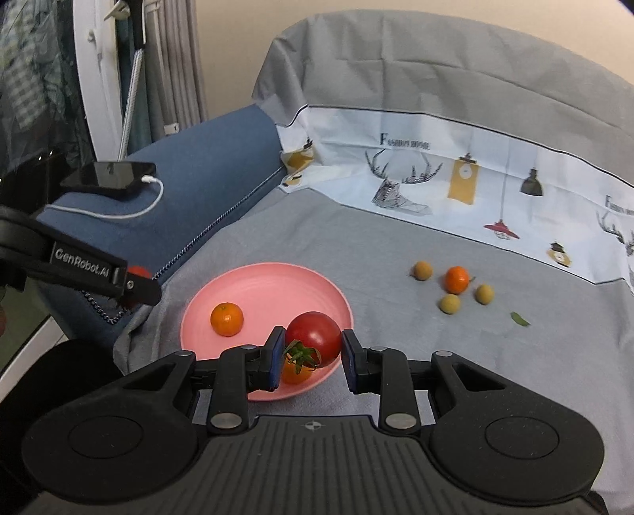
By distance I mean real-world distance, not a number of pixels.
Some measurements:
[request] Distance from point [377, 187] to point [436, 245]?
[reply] About 21.0 centimeters.
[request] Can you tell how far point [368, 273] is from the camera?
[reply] About 43.6 centimeters.
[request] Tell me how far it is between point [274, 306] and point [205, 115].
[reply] About 96.5 centimeters.
